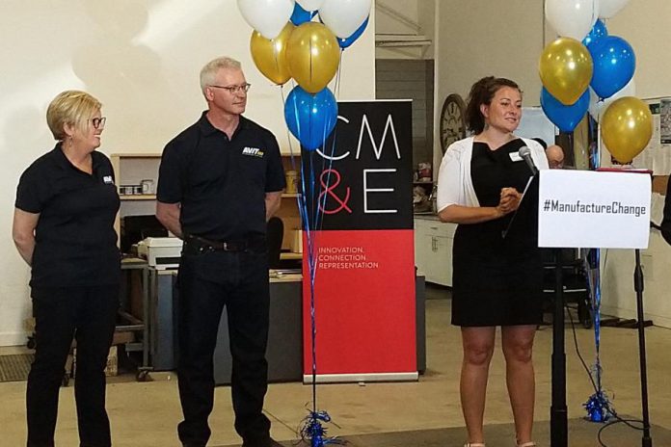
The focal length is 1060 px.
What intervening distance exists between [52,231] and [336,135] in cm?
239

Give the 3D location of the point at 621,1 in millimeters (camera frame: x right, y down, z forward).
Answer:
(1269, -986, 4711)

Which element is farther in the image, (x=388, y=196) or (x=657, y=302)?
(x=657, y=302)

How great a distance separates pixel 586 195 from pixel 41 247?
1.92 meters

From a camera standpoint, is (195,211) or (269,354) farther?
(269,354)

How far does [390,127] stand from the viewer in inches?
233

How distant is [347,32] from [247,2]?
474 millimetres

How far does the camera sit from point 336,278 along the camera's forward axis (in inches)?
233

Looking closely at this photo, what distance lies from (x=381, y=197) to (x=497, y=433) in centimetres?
166

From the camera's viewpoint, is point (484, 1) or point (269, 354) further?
point (484, 1)

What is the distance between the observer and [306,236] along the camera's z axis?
5.50m

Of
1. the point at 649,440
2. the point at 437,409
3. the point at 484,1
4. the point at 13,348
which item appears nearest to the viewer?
the point at 649,440

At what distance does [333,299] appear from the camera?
233 inches

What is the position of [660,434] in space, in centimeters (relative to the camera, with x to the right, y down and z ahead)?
(145, 94, 471)

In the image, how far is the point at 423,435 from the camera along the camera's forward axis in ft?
15.6

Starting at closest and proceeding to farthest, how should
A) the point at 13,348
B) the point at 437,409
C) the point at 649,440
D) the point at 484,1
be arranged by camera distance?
the point at 649,440
the point at 437,409
the point at 13,348
the point at 484,1

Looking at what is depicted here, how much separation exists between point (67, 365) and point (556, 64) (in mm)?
3443

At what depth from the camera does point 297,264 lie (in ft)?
23.7

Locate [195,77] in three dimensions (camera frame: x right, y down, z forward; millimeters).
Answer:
(-1000, -1042, 7570)

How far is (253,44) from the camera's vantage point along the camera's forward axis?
183 inches

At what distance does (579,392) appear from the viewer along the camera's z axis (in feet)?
18.8

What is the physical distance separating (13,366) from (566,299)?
13.8ft

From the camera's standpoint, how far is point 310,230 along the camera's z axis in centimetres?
589
